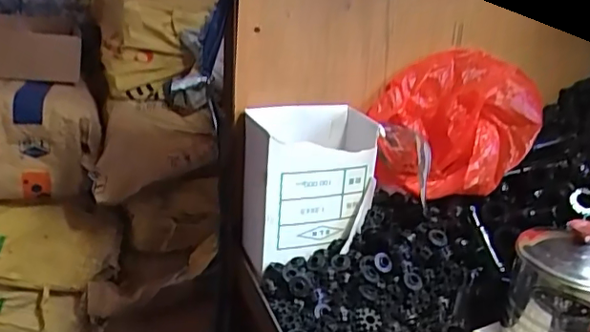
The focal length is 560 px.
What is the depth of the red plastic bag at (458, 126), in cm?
59.2
